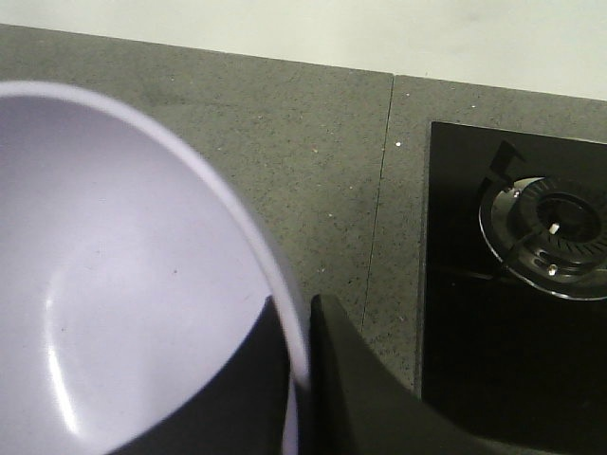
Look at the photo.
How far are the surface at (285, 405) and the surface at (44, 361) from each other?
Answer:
about 11.9 cm
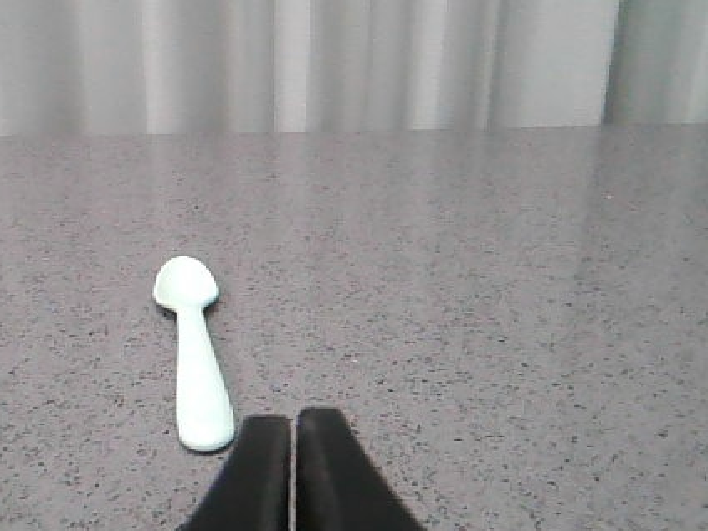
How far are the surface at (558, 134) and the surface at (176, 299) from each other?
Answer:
about 47.3 cm
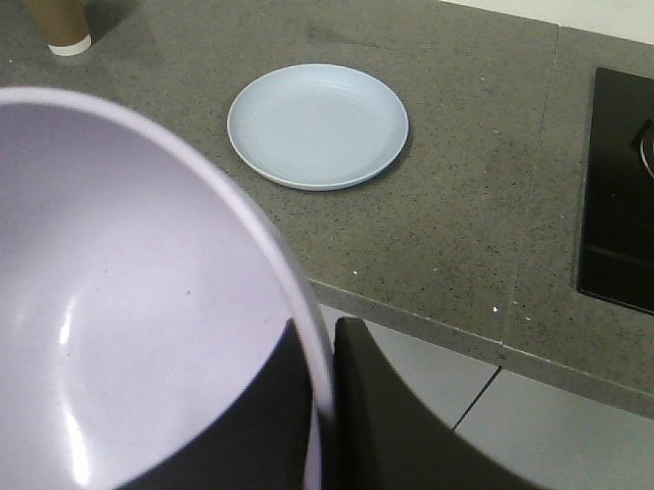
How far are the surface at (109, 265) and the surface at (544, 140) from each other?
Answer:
about 60.5 cm
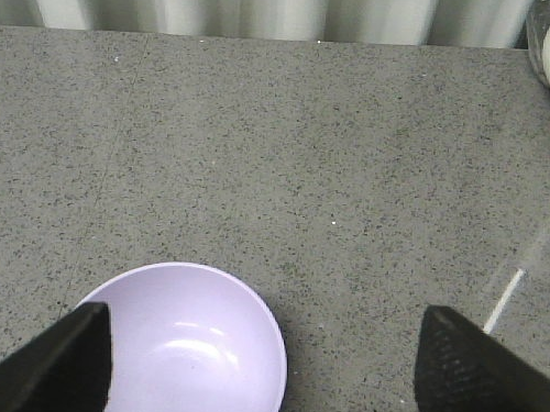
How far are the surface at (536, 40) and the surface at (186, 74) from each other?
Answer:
about 36.7 cm
